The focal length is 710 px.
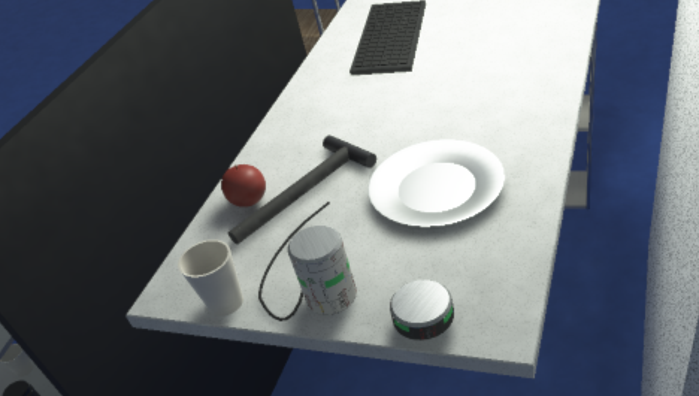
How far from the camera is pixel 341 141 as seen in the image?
127.7 centimetres

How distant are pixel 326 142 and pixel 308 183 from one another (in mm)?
112

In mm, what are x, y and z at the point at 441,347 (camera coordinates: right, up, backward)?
(120, -196, -909)

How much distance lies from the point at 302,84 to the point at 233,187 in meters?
0.406

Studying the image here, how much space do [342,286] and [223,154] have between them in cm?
86.6

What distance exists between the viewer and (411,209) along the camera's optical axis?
1126 mm

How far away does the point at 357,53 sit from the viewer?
1544 millimetres

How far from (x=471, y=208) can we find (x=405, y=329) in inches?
10.22

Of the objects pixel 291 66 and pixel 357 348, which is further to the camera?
pixel 291 66

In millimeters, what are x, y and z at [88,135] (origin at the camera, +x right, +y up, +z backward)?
(-464, 109, -1343)

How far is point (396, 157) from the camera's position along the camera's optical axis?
1.226m

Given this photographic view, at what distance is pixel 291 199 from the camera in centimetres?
119.4

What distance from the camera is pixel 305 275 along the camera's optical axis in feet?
3.106

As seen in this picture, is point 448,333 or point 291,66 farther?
point 291,66

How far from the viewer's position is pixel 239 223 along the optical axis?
1158 millimetres

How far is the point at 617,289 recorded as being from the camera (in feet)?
6.779
